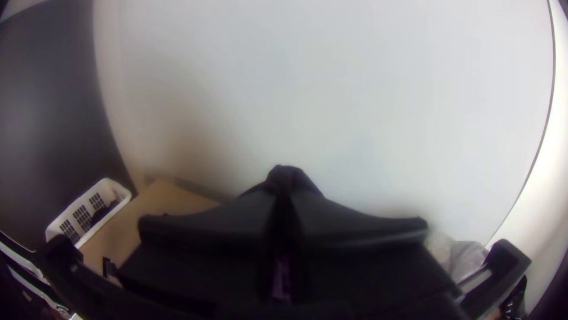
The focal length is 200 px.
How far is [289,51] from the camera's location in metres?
0.479

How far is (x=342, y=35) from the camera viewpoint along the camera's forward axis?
0.416 m

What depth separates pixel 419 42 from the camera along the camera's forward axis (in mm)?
353

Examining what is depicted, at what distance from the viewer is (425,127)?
42.9 cm

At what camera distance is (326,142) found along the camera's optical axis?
552 millimetres

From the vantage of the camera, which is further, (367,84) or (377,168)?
(377,168)

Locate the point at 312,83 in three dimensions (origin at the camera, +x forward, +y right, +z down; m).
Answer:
(0.497, 0.069, -0.131)

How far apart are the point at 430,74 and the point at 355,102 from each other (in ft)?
0.682

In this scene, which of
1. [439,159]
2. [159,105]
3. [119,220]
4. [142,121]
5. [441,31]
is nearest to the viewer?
[441,31]

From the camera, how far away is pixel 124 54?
2.416 ft

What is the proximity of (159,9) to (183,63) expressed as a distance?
26.8 centimetres

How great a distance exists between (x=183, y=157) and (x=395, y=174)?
2.736ft

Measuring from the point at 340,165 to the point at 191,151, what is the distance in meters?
0.591

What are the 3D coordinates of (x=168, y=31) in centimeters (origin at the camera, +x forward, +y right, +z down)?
(57.9, -42.0, -38.1)

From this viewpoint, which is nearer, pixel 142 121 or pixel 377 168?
pixel 377 168

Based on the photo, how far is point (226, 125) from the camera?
0.655 m

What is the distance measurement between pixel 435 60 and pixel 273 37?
0.405 m

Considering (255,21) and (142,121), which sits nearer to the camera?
(255,21)

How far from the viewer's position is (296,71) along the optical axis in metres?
0.496

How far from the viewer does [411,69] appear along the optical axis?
38.8cm

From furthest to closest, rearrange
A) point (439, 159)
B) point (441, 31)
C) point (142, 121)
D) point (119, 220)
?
point (142, 121) → point (119, 220) → point (439, 159) → point (441, 31)

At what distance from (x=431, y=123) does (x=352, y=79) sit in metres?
0.238

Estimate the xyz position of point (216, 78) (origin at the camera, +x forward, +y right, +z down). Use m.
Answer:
(0.591, -0.213, -0.179)
